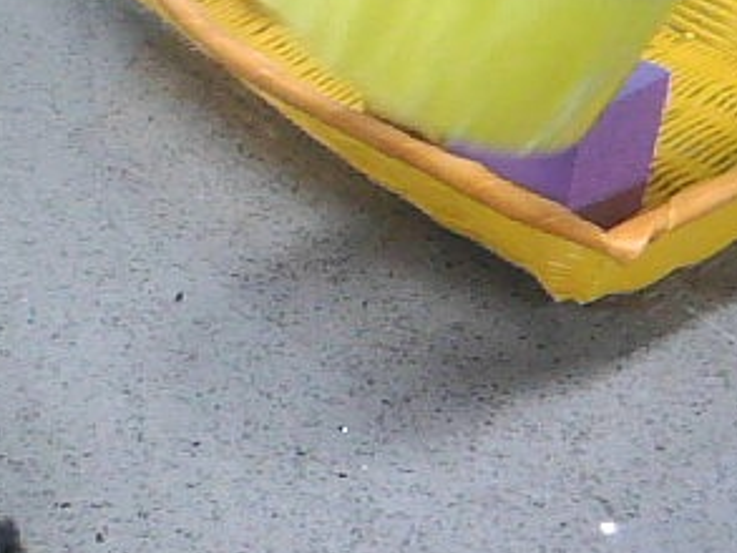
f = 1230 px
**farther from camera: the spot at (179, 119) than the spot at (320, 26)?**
yes

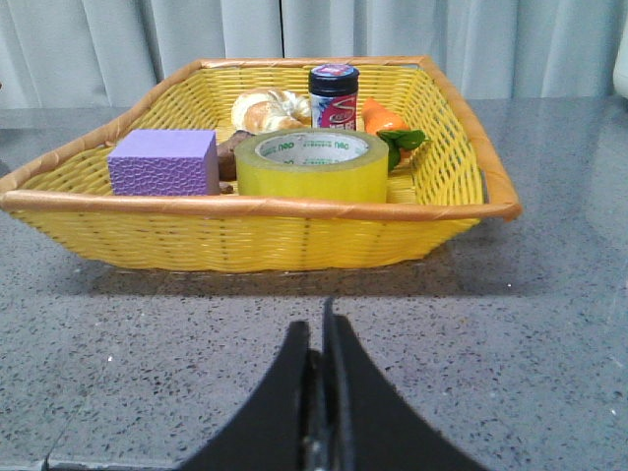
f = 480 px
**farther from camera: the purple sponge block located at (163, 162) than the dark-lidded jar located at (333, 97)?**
no

